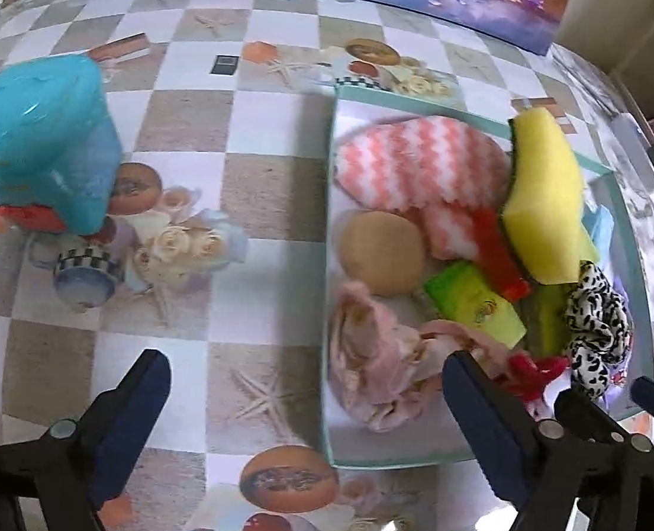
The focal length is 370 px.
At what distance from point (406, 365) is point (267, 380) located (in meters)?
0.075

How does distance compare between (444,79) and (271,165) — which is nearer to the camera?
(271,165)

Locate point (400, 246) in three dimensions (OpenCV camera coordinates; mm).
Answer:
(43, -11, 207)

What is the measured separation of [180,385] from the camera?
175mm

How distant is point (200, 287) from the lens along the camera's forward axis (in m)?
0.195

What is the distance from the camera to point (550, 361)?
0.183m

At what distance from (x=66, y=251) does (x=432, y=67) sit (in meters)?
0.342

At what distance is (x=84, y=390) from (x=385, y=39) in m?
0.379

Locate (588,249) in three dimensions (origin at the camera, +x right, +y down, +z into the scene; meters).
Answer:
(0.196, -0.010, 0.221)

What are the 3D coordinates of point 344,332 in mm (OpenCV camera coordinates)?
(9, 33, 178)

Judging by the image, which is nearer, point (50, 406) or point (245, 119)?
point (50, 406)

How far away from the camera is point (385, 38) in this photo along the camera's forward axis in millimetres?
305

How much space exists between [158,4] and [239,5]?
0.286ft

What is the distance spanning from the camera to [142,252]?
0.194 meters

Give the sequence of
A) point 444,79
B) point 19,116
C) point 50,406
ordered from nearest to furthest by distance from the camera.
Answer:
point 19,116 < point 50,406 < point 444,79

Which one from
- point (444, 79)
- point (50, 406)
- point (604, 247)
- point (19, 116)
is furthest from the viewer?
point (444, 79)

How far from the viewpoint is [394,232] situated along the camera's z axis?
0.687ft

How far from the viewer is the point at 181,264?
197mm

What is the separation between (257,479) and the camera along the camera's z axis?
166 mm

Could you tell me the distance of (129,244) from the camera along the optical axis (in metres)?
0.194

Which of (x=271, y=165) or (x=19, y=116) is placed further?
(x=271, y=165)

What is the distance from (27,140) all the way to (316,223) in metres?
0.169

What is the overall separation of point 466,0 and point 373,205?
1.064 feet
